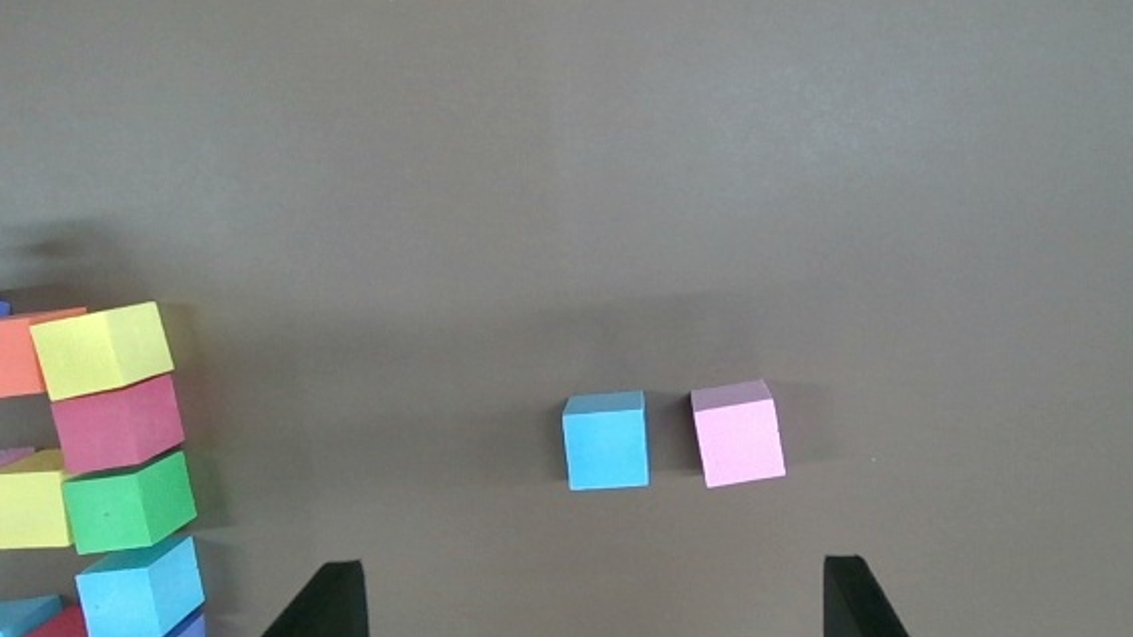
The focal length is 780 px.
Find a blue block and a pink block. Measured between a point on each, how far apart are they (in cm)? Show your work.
Blue block: pixel (605, 425), depth ≈ 58.8 cm
Pink block: pixel (123, 427), depth ≈ 59.4 cm
Difference in the image plane ≈ 37.3 cm
Depth difference = 59.4 − 58.8 = 0.6 cm
Total distance = √(difference in the image plane² + depth difference²) = √(37.3² + 0.6²) = 37.3 cm
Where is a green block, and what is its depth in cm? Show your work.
Pixel: (131, 507)
Opposite edges: (122, 471), (142, 545)
Size in the image = √((142 − 122)² + (545 − 471)²) = 77 px
Real size ≈ 6.1 cm
Distance = focal length × real size / size in the image = 780 × 6.1 / 77 = 61.8 cm
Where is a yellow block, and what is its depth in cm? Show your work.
Pixel: (105, 350)
Opposite edges: (95, 314), (110, 389)
Size in the image = √((110 − 95)² + (389 − 314)²) = 76 px
Real size ≈ 5.8 cm
Distance = focal length × real size / size in the image = 780 × 5.8 / 76 = 59.5 cm
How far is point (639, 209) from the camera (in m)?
0.624
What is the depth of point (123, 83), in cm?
62.7
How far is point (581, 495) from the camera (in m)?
0.655
